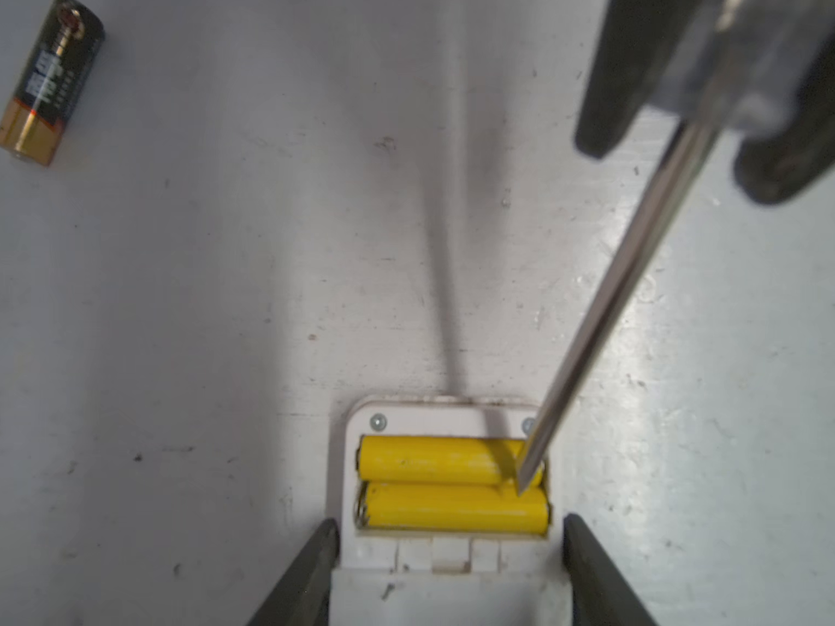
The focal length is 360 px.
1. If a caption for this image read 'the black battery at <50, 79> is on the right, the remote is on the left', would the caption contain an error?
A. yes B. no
A. yes
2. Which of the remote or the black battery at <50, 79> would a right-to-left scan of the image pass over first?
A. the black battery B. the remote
B. the remote
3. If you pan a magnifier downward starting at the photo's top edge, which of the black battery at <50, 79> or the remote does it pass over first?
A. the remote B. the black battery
B. the black battery
